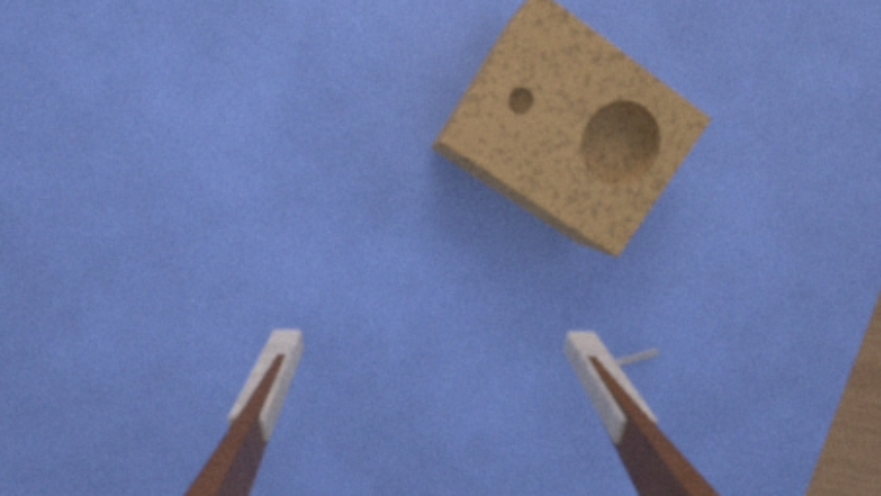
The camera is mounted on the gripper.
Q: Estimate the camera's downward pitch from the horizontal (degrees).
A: 76
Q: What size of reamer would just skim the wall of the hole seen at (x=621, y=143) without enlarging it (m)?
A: 0.03
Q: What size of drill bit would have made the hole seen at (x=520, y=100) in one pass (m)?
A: 0.01
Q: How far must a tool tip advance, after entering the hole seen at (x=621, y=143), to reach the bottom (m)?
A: 0.01
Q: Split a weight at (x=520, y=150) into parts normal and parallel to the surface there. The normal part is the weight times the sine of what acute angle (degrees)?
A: 90
